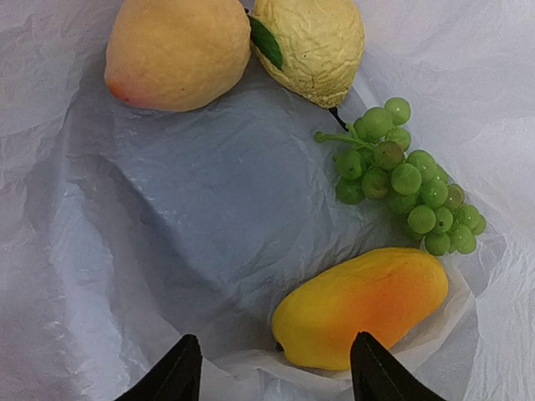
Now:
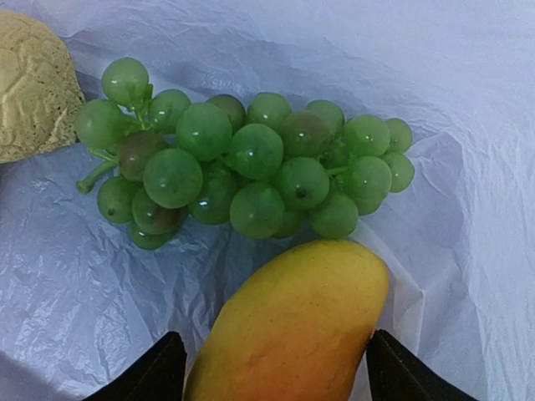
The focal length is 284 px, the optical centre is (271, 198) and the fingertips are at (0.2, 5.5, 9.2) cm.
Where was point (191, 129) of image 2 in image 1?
[422, 164]
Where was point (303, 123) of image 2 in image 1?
[454, 193]
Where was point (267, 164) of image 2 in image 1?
[438, 203]
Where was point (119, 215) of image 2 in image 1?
[353, 173]
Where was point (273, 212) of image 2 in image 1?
[431, 224]
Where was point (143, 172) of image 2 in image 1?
[395, 166]
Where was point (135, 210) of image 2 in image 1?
[366, 178]
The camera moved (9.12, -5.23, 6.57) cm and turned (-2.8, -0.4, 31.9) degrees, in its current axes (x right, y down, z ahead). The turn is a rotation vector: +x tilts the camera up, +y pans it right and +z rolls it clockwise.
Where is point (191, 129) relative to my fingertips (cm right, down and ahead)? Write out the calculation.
Same point in image 1: (422, 164)
Lens distortion: too large to triangulate
Depth ≈ 8.6 cm
Right of the camera ≈ -2.6 cm
Down from the camera ≈ -2.2 cm
Offset = (right, down, depth) - fingertips = (-2.6, -2.2, 8.6) - (0.2, 5.5, 9.2) = (-2.8, -7.7, -0.6) cm
Would closing now pinch that exact spot? no
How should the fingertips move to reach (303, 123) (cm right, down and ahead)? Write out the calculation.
Same point in image 1: (454, 193)
Lens distortion: too large to triangulate
Depth ≈ 9.7 cm
Right of the camera = (x - centre x) · depth / focal length = (303 - 271) · 9.7 / 284 = 1.1 cm
Down from the camera = (y - centre y) · depth / focal length = (123 - 198) · 9.7 / 284 = -2.6 cm
Offset = (right, down, depth) - fingertips = (1.1, -2.6, 9.7) - (0.2, 5.5, 9.2) = (0.9, -8.1, 0.5) cm
Would closing now pinch that exact spot? no
